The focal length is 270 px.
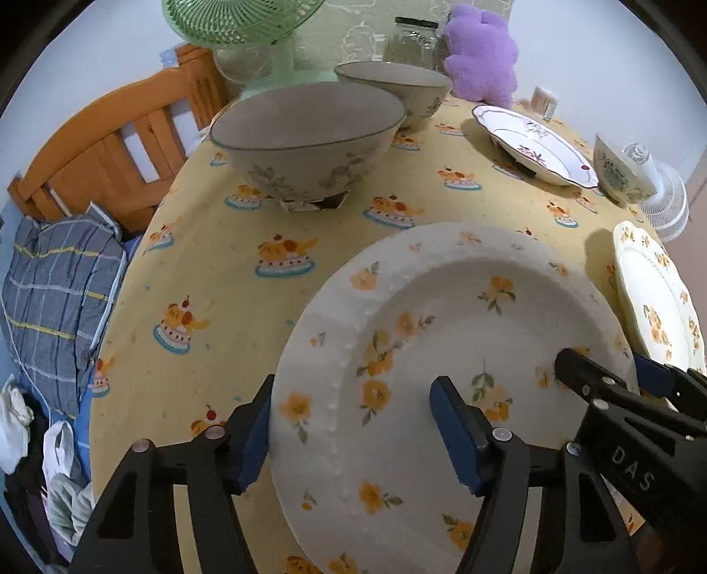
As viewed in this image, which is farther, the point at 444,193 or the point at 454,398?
the point at 444,193

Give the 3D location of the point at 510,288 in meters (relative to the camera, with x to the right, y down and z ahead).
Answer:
(0.086, -0.011, 0.135)

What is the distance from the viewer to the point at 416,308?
5.21 inches

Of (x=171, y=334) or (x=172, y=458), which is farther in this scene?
(x=171, y=334)

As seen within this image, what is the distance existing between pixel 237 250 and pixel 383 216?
0.10 m

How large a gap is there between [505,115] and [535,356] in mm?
335

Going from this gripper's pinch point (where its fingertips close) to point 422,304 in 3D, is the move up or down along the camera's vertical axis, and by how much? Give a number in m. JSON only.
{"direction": "up", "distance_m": 0.037}

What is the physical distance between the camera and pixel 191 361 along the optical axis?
0.433 feet

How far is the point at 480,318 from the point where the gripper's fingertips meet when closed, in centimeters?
7.5

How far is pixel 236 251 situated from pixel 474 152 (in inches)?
10.17

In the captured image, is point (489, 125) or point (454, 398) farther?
point (489, 125)

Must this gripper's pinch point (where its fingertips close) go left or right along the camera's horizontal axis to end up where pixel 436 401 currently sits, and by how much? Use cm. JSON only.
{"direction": "right", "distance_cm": 3.6}

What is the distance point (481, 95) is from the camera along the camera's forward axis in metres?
0.32

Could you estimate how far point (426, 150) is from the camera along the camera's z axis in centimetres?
23.4

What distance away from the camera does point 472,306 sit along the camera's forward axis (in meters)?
0.14

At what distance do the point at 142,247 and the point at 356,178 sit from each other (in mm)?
180

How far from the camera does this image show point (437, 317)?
13.7 cm

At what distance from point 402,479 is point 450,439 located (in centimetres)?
3.5

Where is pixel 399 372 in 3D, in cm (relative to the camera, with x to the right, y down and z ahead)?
(2.1, 3.1, 12.8)

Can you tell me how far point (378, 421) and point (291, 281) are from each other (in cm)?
9.3

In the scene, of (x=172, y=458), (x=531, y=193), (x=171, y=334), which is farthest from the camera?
(x=531, y=193)

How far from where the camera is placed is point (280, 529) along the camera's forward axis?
0.10 metres

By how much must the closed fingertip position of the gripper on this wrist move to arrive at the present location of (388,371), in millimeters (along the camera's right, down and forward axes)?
(16, -5, -5)

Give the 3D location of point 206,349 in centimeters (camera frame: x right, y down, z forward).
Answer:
(-8.5, 2.3, 13.6)

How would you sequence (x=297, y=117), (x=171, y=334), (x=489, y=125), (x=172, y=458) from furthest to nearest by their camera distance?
(x=489, y=125) > (x=297, y=117) > (x=171, y=334) > (x=172, y=458)

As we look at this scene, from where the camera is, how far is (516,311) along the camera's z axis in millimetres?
137

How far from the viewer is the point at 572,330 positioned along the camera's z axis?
0.12m
